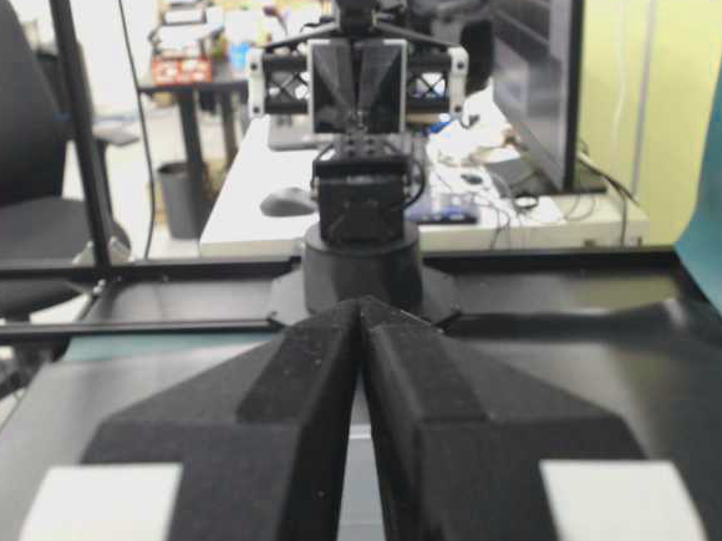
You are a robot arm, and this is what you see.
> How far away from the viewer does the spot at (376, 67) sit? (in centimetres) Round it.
About 53 cm.
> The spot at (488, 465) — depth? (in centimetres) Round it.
About 8 cm.
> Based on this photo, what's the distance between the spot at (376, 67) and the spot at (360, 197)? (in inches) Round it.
About 6 in.
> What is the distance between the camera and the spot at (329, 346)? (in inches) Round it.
About 5 in.
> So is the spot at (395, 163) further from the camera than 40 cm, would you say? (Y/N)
Y.
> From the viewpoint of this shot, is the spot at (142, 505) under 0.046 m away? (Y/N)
N.
